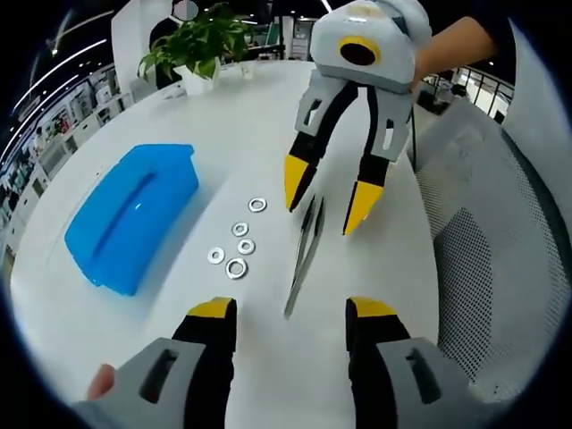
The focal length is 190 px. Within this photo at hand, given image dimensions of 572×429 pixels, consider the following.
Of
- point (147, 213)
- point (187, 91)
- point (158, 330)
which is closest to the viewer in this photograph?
point (158, 330)

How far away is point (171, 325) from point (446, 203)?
342 millimetres

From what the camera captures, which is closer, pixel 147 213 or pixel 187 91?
pixel 147 213

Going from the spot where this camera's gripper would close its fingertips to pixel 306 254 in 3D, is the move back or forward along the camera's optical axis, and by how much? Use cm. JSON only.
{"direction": "forward", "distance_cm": 4.4}

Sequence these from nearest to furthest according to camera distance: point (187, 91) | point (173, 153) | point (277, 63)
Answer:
point (173, 153) → point (187, 91) → point (277, 63)

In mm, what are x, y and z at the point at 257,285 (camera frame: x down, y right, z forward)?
(55, -25, 141)

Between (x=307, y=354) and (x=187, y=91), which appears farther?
(x=187, y=91)

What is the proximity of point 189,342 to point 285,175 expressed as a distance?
138mm

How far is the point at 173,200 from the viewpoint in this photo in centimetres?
17.0

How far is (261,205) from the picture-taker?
0.193 metres

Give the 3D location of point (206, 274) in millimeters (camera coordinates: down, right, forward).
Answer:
(49, -70, 143)

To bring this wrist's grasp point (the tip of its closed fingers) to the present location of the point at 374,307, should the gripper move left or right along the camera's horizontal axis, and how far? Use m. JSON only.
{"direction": "right", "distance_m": 0.042}

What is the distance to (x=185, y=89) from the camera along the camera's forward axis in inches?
20.08

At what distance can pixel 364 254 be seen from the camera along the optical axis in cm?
16.0

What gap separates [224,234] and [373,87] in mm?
183

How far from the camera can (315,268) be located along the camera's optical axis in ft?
0.497

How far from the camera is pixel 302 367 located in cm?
10.1

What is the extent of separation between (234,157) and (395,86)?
0.703 feet

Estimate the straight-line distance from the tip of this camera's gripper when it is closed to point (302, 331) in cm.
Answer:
2.6

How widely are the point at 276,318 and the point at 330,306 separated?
42 mm

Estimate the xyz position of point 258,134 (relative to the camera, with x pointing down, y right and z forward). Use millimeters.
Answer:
(-135, -51, 289)

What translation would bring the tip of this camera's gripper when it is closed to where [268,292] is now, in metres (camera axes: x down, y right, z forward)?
(0.001, -0.020, 0.022)

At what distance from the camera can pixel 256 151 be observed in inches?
10.06

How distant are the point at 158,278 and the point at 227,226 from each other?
0.086 m

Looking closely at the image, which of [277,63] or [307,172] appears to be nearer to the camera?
[307,172]

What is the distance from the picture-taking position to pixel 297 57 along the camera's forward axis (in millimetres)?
4596

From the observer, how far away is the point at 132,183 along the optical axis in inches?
7.71
